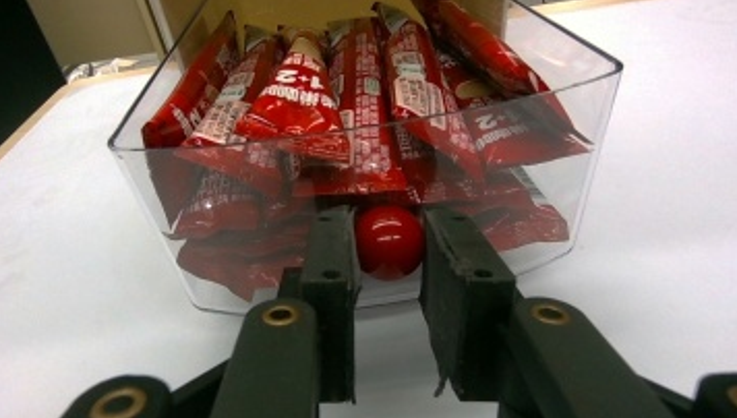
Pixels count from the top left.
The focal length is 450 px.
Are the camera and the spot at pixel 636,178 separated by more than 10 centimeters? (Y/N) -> Y
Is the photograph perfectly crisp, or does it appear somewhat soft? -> The photograph appears somewhat soft, with limited fine detail.
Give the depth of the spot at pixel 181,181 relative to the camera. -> 9.6 centimeters
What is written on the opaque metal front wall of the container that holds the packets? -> The front wall is transparent, not opaque metal.
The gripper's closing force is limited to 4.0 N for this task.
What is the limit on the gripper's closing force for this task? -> The gripper's closing force is limited to 4.0 N.
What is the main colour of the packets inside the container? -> The packets are mainly red.
